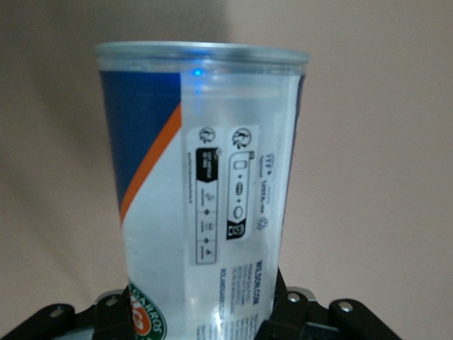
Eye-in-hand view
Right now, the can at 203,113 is 11 cm from the gripper tips.
